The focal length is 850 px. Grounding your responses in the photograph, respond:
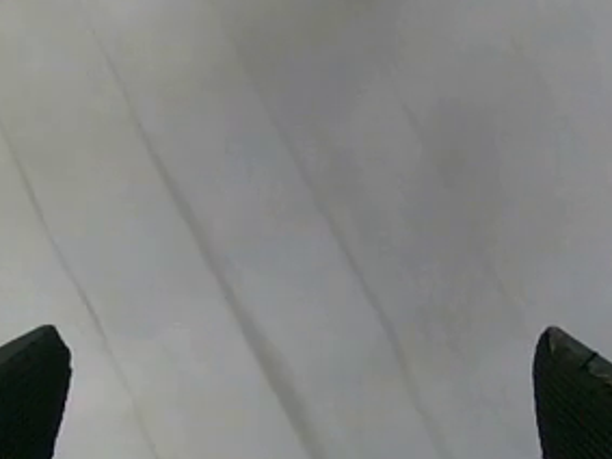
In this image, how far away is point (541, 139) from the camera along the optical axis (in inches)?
11.62

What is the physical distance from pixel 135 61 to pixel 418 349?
139mm

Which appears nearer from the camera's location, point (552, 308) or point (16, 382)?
point (16, 382)

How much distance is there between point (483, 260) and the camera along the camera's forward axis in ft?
0.982

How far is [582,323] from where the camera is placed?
306 mm

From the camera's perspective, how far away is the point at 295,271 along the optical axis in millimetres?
295

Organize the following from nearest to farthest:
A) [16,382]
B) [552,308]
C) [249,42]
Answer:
[16,382]
[249,42]
[552,308]

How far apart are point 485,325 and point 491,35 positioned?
10.1 centimetres

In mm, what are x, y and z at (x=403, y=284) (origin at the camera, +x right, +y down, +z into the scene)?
(34, 19, 298)

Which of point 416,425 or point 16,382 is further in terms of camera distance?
point 416,425

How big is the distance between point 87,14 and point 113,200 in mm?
61

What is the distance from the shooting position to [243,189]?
290 millimetres

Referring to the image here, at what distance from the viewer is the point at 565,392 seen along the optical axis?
12.6 cm

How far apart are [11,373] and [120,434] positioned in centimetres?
18.4

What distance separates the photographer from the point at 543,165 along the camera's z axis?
296 mm

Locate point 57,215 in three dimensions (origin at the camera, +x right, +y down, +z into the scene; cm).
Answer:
(-8.3, -0.5, 28.6)

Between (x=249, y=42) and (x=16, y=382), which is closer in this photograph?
(x=16, y=382)

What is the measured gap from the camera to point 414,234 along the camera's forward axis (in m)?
0.296

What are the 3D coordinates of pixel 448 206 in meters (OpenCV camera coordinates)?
(0.050, -0.008, 0.295)

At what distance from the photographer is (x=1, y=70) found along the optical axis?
10.91 inches

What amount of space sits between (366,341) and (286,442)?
4.7 cm

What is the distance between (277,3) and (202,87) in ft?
0.122

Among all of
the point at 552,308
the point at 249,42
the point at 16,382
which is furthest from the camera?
the point at 552,308
